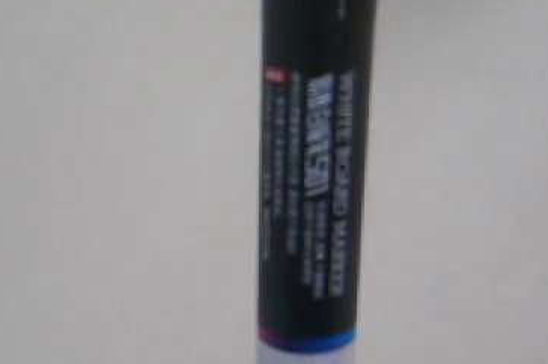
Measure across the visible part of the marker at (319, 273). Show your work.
True size ≈ 1.3 cm
Opposite edges: (260, 272), (358, 274)
Apparent size = √((358 - 260)² + (274 - 272)²) = 98 px
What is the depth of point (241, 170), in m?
0.24
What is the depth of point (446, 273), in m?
0.20
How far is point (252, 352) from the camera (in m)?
0.23
